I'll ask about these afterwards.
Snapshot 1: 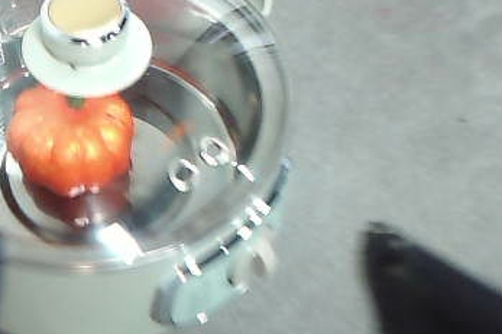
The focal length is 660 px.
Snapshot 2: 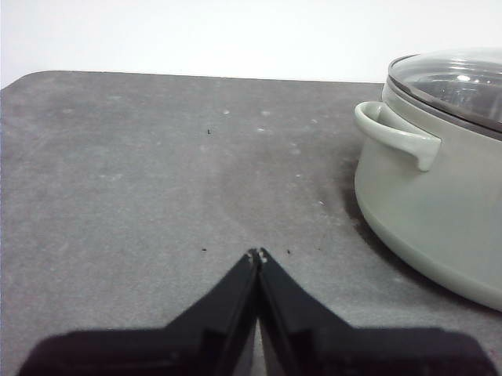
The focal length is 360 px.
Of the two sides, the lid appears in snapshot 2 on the right.
